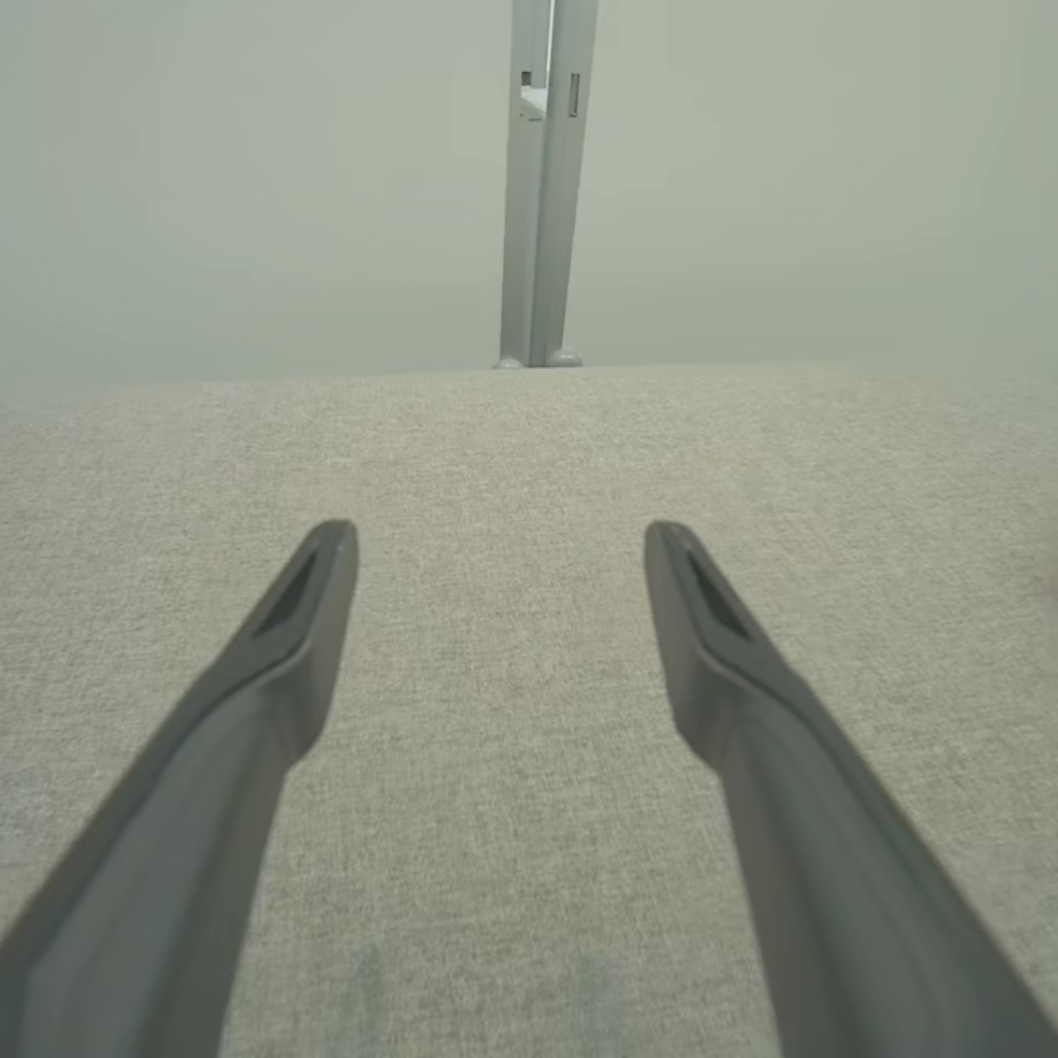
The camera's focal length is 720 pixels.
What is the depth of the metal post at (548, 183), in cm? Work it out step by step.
True span ≈ 7.0 cm
Edges: (508, 182), (579, 184)
Apparent span = √((579 − 508)² + (184 − 182)²) = 71 px
Distance = focal length × true span ÷ apparent span = 720 × 7.0 ÷ 71 = 71.0 cm
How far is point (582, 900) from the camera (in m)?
0.167
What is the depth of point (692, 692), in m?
0.083
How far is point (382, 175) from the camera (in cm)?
63.6
